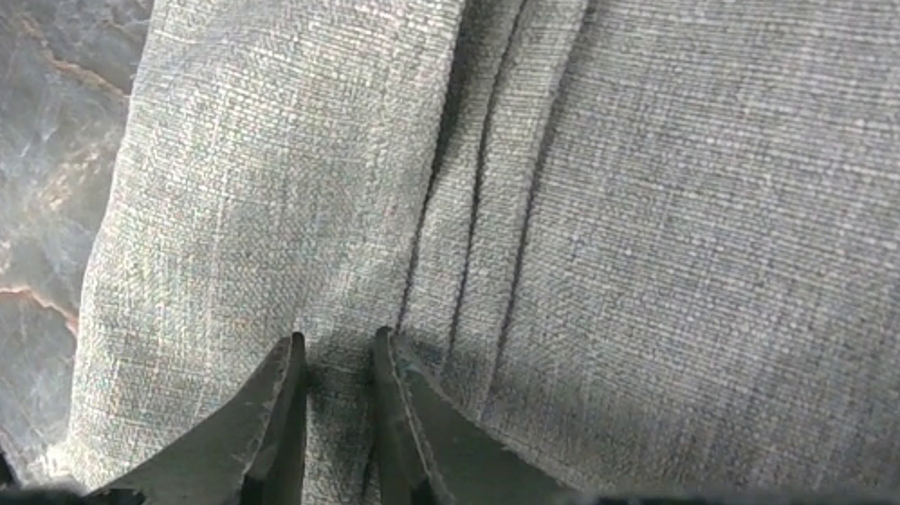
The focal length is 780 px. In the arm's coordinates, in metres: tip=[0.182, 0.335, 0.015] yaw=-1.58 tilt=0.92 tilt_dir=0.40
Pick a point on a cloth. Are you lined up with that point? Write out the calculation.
Cloth: at (621, 103)
Going straight down, the gripper lands at: (341, 352)
Error right in the picture ≈ 0.051 m
Error up in the picture ≈ 0.044 m
Picture right, in the arm's axes = (cos(yaw), sin(yaw)) = (cos(-1.58), sin(-1.58)) = (-0.009, -1.000)
Picture up, in the arm's axes = (-sin(yaw), cos(yaw)) = (1.000, -0.009)
Move = error right × picture right + error up × picture up = 0.051 × (-0.009, -1.000) + 0.044 × (1.000, -0.009) = (0.044, -0.051) m
New position = tip + move = (0.182, 0.335) + (0.044, -0.051) = (0.226, 0.284) m
Length of the move = √(0.044² + (-0.051)²) = 0.067 m
Lined up (within 0.02 m)? 0.067 ≥ 0.02, so no
